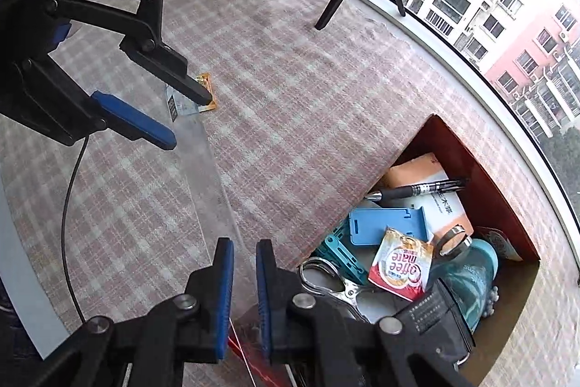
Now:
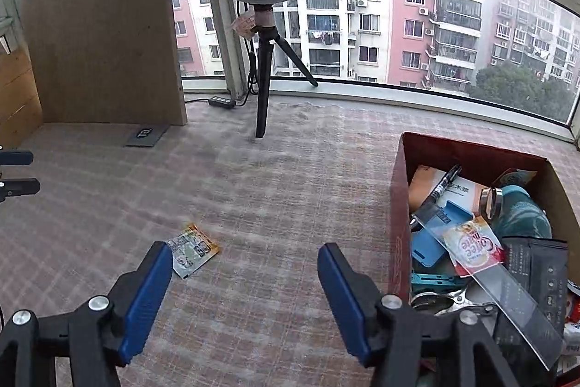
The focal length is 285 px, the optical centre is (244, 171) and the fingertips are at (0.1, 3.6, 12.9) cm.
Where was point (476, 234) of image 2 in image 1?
[413, 257]
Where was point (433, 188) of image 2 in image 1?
[419, 182]
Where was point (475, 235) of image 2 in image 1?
[412, 257]
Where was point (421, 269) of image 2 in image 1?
[345, 240]
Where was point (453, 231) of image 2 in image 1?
[398, 237]
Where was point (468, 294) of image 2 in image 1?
[360, 295]
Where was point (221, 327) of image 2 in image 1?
[175, 173]
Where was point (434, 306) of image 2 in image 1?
[329, 279]
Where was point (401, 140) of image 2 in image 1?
[426, 119]
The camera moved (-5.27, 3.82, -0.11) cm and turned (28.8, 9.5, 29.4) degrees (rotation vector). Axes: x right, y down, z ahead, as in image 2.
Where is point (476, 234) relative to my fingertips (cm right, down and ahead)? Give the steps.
Same point in image 1: (413, 257)
Lens distortion: too large to triangulate
Depth ≈ 18.9 cm
Right of the camera ≈ 20.9 cm
Down from the camera ≈ 5.7 cm
Offset = (right, down, depth) - fingertips = (20.9, 5.7, 18.9) - (0.1, 3.6, 12.9) = (20.8, 2.1, 6.0) cm
Would the fingertips close on that exact spot? no
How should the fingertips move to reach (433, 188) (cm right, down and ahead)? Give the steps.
Same point in image 1: (419, 182)
Lens distortion: too large to triangulate
Depth ≈ 26.4 cm
Right of the camera ≈ 20.8 cm
Down from the camera ≈ 1.8 cm
Offset = (right, down, depth) - fingertips = (20.8, 1.8, 26.4) - (0.1, 3.6, 12.9) = (20.7, -1.8, 13.5) cm
Would the fingertips close on that exact spot? no
